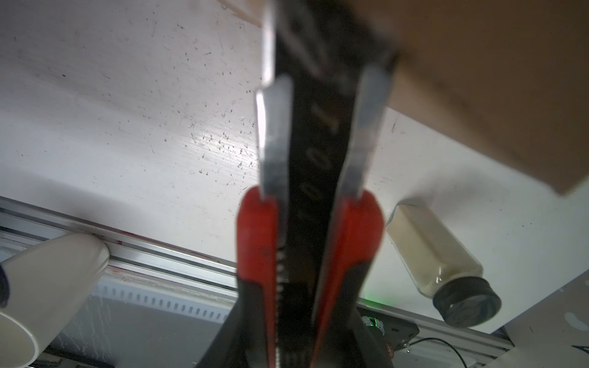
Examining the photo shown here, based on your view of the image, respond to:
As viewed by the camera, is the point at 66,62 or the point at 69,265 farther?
the point at 69,265

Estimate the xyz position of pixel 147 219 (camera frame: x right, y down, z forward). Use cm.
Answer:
(-17.5, 4.3, 24.6)

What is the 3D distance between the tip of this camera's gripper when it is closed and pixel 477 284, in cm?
15.4

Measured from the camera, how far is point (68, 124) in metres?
0.19

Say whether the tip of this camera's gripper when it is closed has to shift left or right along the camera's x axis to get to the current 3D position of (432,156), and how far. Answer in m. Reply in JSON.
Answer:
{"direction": "right", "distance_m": 0.145}

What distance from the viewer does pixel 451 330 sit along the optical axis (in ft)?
1.21

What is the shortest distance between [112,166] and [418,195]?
33.2 centimetres

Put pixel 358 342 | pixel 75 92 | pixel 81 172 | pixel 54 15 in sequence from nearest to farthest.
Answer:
pixel 358 342 < pixel 54 15 < pixel 75 92 < pixel 81 172

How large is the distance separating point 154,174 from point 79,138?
71 millimetres

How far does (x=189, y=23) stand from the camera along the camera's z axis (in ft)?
0.53

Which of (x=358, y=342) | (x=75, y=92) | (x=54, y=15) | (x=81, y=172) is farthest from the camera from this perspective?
(x=81, y=172)

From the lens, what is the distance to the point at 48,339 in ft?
0.63

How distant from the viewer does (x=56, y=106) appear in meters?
0.19

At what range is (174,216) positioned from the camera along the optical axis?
244 mm

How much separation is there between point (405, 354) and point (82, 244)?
0.55 metres

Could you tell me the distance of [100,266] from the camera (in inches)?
9.87

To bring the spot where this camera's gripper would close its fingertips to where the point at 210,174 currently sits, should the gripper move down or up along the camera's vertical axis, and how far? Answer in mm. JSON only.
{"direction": "up", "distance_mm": 57}

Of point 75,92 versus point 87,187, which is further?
point 87,187

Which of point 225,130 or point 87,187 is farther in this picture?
point 87,187

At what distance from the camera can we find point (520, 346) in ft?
1.27

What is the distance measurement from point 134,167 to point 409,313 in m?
0.44

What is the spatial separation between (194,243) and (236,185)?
0.10 m

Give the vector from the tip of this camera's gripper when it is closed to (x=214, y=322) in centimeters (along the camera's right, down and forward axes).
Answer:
(-12.9, 16.8, 24.6)

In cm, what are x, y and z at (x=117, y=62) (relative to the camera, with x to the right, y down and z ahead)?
(-14.6, -9.2, 17.1)

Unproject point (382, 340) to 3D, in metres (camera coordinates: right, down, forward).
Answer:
(0.137, 0.231, 0.319)

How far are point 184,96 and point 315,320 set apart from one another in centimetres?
19.4

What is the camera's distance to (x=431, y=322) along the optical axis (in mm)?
354
